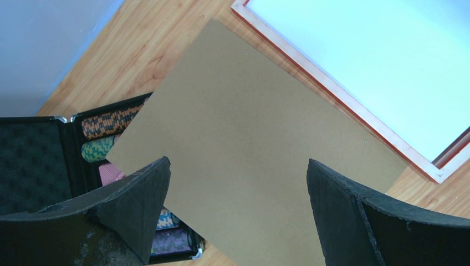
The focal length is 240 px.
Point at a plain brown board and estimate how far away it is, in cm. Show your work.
Location: (239, 124)
Edge pixels: (198, 232), (310, 90)
Span in pixels = √((310 - 198)² + (232 - 90)²) = 181 px
Actual span ≈ 30.0 cm
Distance from the camera = focal length × actual span / span in pixels = 240 × 30.0 / 181 = 39.8 cm
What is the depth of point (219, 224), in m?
0.399
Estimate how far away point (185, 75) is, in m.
0.409
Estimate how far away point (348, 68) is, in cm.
39.5
